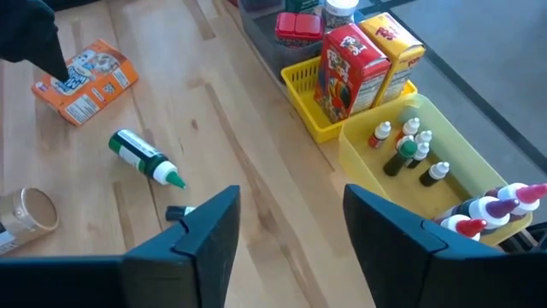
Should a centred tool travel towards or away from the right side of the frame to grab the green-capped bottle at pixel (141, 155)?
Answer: away from
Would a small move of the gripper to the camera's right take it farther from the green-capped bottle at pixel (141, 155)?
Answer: yes
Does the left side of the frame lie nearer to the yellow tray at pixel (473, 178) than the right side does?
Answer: no
